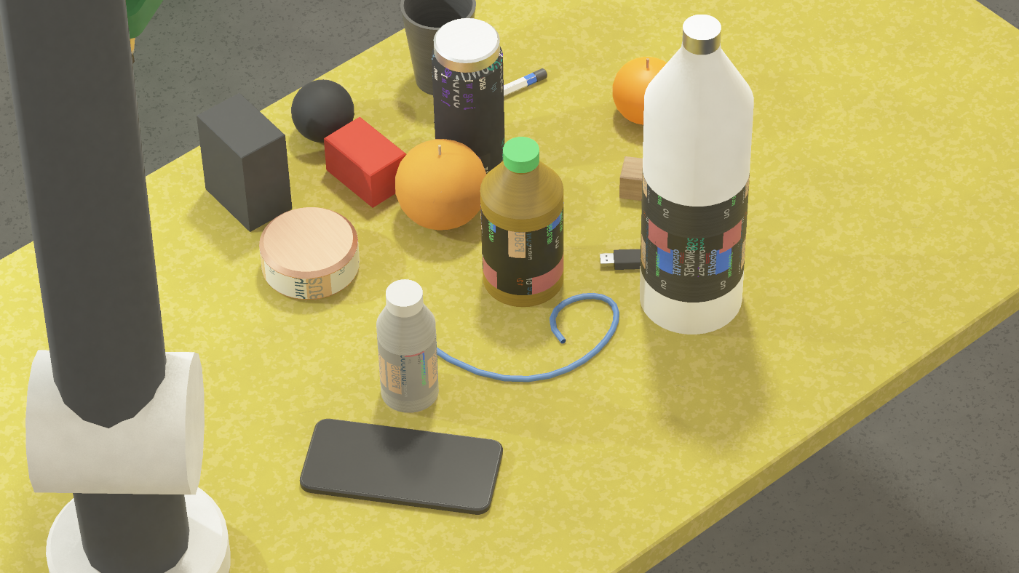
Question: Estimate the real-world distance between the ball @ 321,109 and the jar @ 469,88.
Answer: 0.5ft

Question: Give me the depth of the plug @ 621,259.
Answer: 8.7ft

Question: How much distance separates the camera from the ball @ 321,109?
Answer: 9.0ft

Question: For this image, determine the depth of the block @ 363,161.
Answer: 8.9ft

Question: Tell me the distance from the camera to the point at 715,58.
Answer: 7.9ft

